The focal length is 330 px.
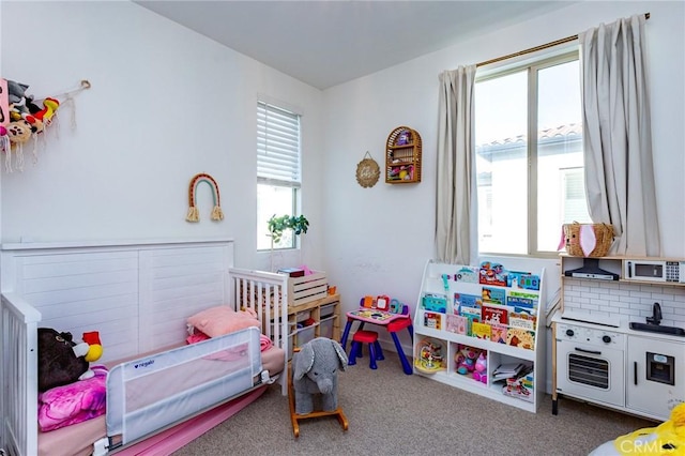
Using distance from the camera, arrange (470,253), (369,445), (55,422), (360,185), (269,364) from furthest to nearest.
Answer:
(360,185) > (470,253) > (269,364) > (369,445) > (55,422)

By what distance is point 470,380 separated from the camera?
2418mm

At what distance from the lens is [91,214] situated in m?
2.07

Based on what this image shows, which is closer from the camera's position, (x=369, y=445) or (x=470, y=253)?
(x=369, y=445)

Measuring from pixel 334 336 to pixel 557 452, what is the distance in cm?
190

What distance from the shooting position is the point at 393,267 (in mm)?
3242

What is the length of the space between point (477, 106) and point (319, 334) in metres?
2.44

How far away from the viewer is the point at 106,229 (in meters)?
2.13

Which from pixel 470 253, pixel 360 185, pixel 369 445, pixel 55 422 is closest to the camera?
pixel 55 422

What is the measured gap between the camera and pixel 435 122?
296 centimetres

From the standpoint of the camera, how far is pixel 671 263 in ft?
6.10

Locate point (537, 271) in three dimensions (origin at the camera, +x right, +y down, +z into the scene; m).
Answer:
(1.45, 0.32, 2.46)

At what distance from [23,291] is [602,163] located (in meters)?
3.49

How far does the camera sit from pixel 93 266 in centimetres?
203

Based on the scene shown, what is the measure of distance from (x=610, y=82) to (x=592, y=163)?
50cm

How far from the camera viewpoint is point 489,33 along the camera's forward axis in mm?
2664

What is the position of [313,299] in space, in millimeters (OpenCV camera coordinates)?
(-266, 643, 2990)

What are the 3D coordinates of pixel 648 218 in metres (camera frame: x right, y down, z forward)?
(1.88, -0.06, 2.04)

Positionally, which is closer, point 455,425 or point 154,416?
point 154,416

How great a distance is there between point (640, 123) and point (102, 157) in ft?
11.1

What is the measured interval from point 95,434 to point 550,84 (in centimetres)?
348

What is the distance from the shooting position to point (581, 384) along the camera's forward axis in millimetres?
2016

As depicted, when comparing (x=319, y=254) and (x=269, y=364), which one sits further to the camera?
(x=319, y=254)
